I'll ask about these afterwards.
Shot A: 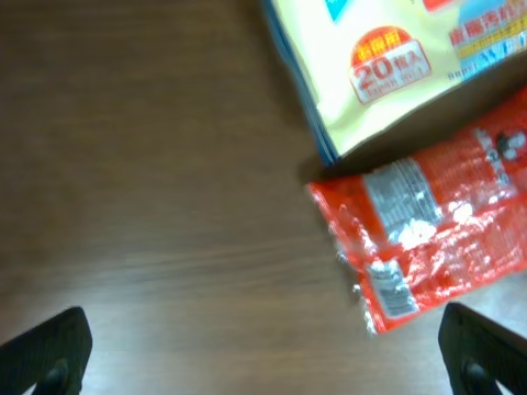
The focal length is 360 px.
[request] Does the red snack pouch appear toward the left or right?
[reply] Right.
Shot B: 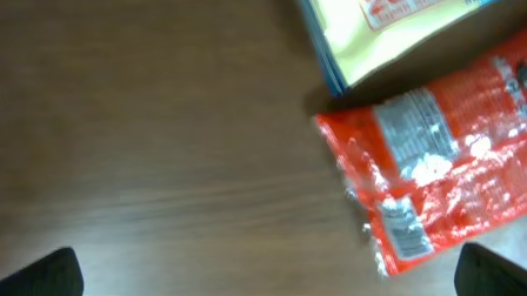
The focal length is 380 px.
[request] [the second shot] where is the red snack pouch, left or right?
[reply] Right.
